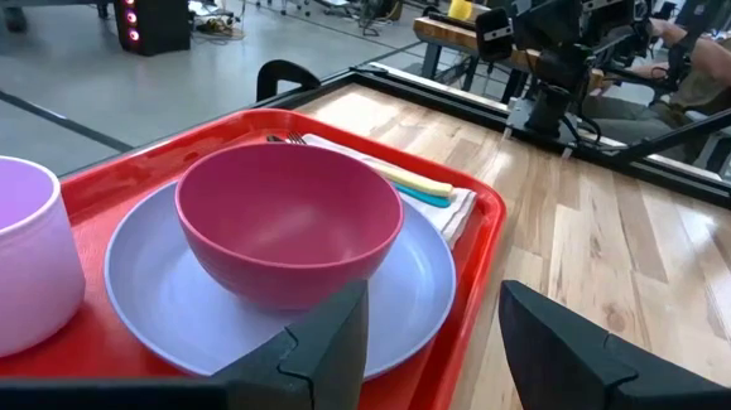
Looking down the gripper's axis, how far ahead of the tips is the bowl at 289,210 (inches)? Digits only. 8.9
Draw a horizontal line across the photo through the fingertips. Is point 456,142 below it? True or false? False.
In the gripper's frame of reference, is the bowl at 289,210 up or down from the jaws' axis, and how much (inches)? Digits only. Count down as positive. 1.7
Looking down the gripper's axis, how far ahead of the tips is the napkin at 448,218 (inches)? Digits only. 12.4
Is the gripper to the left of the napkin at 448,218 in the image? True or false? True.
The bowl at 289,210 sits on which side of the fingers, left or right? left
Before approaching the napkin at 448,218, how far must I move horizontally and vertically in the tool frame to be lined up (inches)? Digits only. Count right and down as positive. [1.5, 3.2]
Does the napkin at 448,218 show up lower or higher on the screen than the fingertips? Higher.
